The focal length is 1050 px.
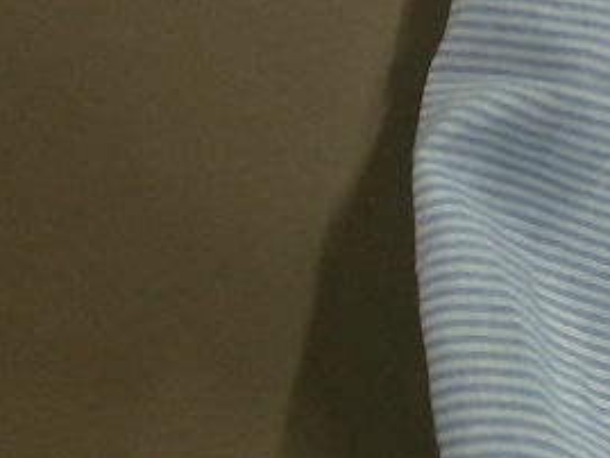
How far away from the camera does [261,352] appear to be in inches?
7.35

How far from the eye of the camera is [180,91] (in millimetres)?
187

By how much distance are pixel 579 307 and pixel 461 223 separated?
2.6cm

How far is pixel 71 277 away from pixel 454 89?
0.238 ft

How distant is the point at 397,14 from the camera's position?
0.189 metres

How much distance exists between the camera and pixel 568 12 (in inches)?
7.05

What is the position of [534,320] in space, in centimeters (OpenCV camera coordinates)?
(3.8, 1.5, 17.3)

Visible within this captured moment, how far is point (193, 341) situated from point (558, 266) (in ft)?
0.211

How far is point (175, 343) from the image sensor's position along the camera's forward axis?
0.186m

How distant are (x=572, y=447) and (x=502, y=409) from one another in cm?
1.6

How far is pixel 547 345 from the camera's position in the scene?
0.175 metres

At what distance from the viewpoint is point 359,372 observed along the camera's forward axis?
0.187 metres

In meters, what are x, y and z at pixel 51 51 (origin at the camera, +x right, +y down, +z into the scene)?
(-0.042, -0.030, 0.186)

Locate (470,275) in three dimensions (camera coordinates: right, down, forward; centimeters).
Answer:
(2.7, 0.8, 17.0)

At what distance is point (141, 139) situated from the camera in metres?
0.186

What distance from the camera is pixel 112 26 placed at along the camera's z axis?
18.7 centimetres
